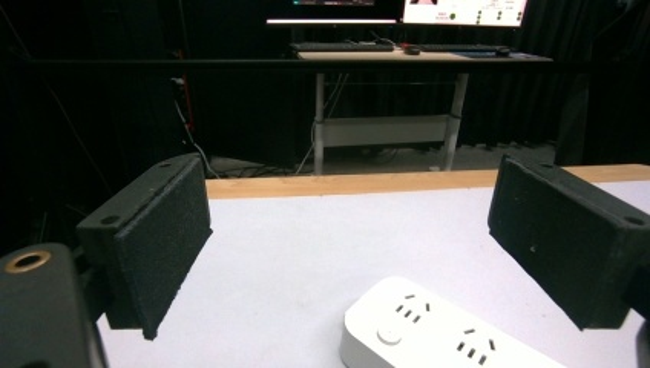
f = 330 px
- the surface at (246, 117) distance from viewpoint: 1.97 m
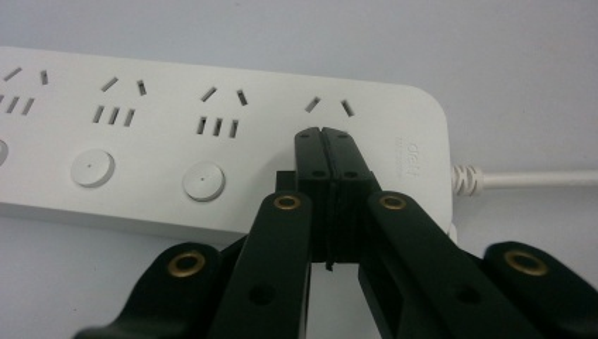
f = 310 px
- the surface at (162, 225) distance from viewpoint: 0.11 m
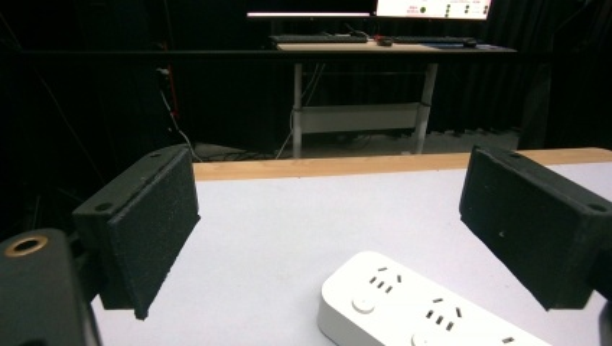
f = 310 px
- the surface at (132, 144) distance from viewpoint: 1.35 m
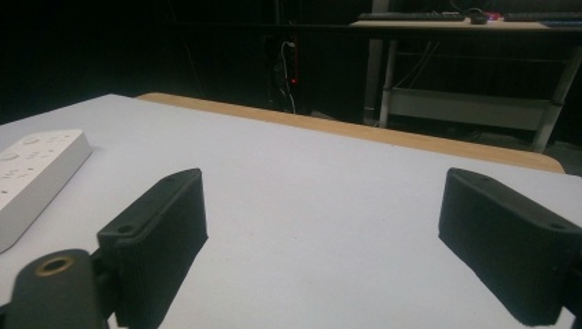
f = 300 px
- the surface at (504, 56) distance from viewpoint: 1.75 m
